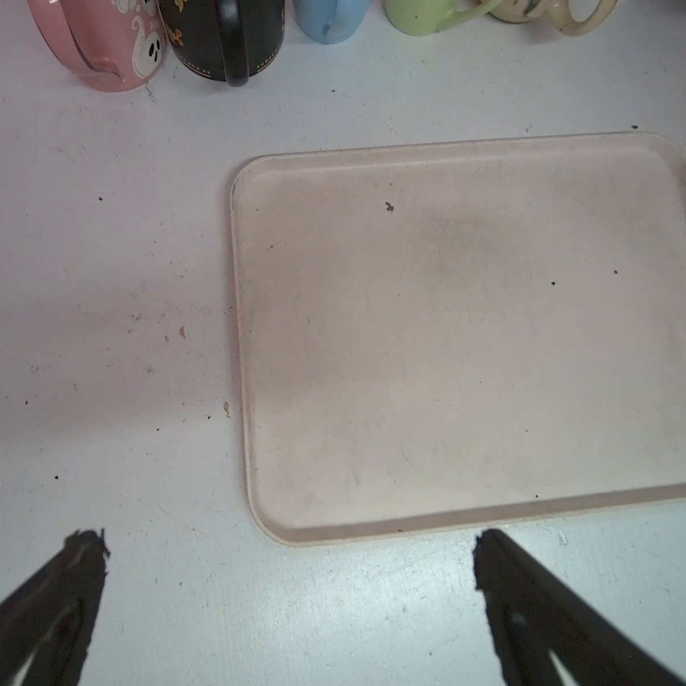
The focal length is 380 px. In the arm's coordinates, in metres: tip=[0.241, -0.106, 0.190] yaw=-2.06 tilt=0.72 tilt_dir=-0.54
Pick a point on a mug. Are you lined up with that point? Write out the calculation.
Mug: pixel (224, 34)
Where the gripper would land if it went straight down: (276, 483)
Gap right in the image: about -0.034 m
Gap up in the image: about 0.257 m
Image right, in the arm's axes = (cos(yaw), sin(yaw)) = (cos(-2.06), sin(-2.06)) = (-0.470, -0.883)
Image up, in the arm's axes = (-sin(yaw), cos(yaw)) = (0.883, -0.470)
Move = gap right * image right + gap up * image up = -0.034 * (-0.470, -0.883) + 0.257 * (0.883, -0.470) = (0.243, -0.091) m
Target = tip + move = (0.241, -0.106) + (0.243, -0.091) = (0.484, -0.197) m
Distance to move = sqrt(0.243^2 + (-0.091)^2) = 0.259 m
Lined up (within 0.02 m)? 0.259 >= 0.02, so no
